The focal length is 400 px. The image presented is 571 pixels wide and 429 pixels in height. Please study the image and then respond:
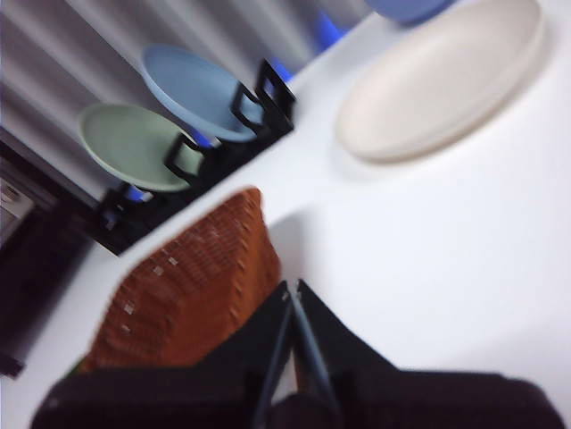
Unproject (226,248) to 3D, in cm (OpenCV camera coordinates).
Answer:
(-6.7, 3.5, 40.4)

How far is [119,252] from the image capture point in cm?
72.0

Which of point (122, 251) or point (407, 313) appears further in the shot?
point (122, 251)

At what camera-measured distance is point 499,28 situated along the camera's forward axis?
14.97 inches

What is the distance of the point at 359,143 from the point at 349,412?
372 mm

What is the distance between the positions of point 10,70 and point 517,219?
36.30 inches

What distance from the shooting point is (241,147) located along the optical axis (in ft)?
2.005

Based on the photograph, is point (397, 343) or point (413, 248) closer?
point (397, 343)

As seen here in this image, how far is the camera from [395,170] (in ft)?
1.201

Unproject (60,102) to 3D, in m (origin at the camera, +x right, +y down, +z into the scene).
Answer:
(-0.473, -0.226, 0.823)

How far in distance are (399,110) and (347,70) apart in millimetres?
231

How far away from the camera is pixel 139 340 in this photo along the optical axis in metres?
0.393

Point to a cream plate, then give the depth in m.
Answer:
(437, 80), 0.410 m

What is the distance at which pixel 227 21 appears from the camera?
0.730 metres

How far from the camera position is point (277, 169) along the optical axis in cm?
53.5

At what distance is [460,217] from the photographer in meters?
0.279

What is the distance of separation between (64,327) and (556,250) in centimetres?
67.6

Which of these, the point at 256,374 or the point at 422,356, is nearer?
the point at 256,374
